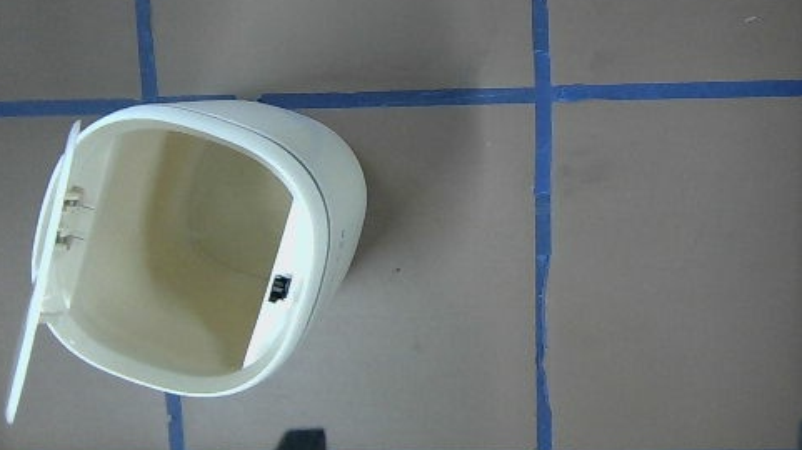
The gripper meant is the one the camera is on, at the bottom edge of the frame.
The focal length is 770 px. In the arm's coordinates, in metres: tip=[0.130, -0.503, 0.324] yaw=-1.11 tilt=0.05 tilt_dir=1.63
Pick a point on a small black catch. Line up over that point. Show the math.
Small black catch: at (282, 290)
Where the gripper would land: (545, 216)
Error right in the image ≈ -0.123 m
Error up in the image ≈ -0.013 m
Image right, in the arm's axes = (cos(yaw), sin(yaw)) = (cos(-1.11), sin(-1.11)) = (0.445, -0.896)
Image up, in the arm's axes = (-sin(yaw), cos(yaw)) = (0.896, 0.445)
Move = error right * image right + error up * image up = -0.123 * (0.445, -0.896) + (-0.013) * (0.896, 0.445) = (-0.066, 0.104) m
New position = tip + move = (0.130, -0.503) + (-0.066, 0.104) = (0.064, -0.399) m
Distance to move = sqrt((-0.066)^2 + 0.104^2) = 0.123 m
Lined up before moving (within 0.02 m)? 0.123 >= 0.02, so no
